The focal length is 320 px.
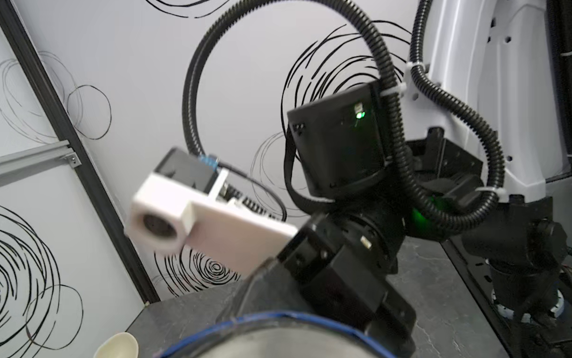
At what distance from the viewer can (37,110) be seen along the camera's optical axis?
0.71 m

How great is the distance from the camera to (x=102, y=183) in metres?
0.79

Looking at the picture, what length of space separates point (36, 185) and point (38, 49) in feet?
0.98

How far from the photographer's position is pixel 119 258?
80.7 centimetres

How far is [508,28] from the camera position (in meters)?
0.30

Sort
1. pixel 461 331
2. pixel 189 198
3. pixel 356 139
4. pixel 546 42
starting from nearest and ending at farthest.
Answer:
pixel 189 198
pixel 356 139
pixel 461 331
pixel 546 42

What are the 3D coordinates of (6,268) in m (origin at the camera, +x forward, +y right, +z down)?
(0.562, -0.517, 0.154)

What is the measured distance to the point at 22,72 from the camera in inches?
27.84

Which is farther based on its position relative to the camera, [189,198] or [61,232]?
[61,232]

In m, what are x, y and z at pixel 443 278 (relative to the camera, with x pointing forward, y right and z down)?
(0.501, 0.248, 0.148)

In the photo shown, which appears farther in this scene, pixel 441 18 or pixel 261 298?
pixel 441 18

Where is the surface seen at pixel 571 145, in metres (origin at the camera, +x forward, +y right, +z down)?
(0.616, 0.542, -0.059)

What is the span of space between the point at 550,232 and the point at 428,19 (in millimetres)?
227

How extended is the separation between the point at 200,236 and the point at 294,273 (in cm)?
5.8

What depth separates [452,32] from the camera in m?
0.25

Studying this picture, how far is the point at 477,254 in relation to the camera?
37.1cm

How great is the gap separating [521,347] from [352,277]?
339mm

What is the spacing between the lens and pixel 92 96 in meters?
0.73

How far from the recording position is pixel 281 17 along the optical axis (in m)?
0.63

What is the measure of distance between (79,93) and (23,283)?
0.40m

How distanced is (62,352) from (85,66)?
1.878 ft

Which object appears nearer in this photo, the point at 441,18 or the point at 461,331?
the point at 441,18

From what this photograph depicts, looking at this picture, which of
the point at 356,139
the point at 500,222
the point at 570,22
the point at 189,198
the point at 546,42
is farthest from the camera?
the point at 546,42
